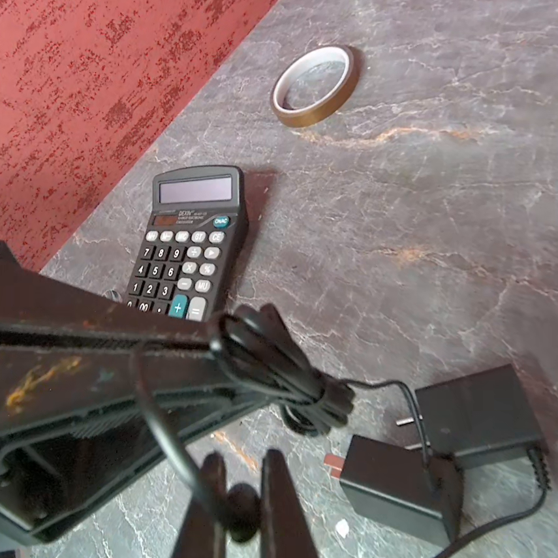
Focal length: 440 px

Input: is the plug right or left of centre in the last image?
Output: right
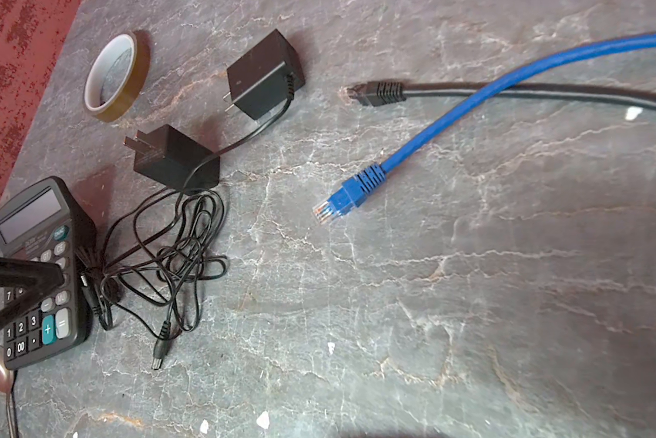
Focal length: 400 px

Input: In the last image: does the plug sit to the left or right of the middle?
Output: left
